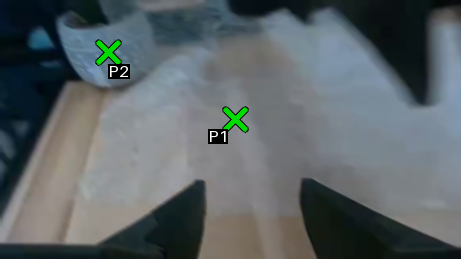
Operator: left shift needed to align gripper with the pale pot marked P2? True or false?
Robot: True
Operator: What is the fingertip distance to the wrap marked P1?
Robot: The wrap marked P1 sits 13.6 centimeters from the gripper's fingertips.
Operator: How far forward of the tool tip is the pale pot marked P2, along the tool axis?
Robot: Along the gripper's pointing direction, the pale pot marked P2 lies ahead of the fingertips by 17.6 centimeters.
